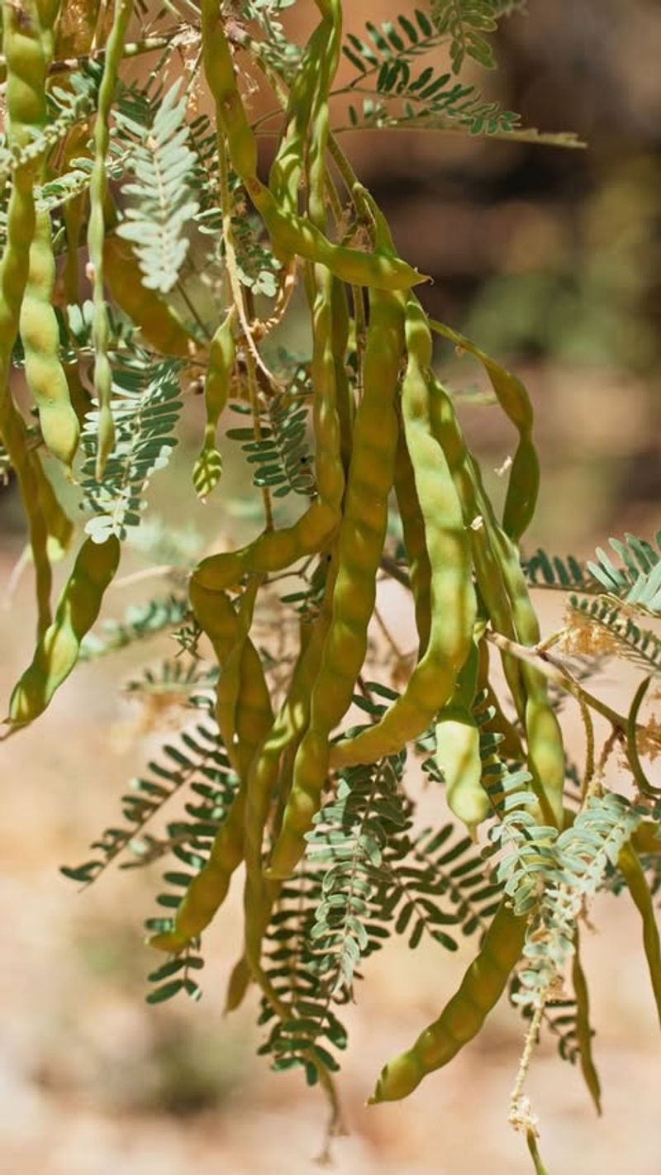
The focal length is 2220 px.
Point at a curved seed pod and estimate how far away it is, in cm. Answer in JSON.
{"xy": [349, 573], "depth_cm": 55.7}
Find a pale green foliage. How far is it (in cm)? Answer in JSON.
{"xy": [159, 189], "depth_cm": 54.1}
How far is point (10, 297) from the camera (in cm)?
53.7
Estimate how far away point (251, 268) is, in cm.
56.8
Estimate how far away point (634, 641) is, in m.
0.576
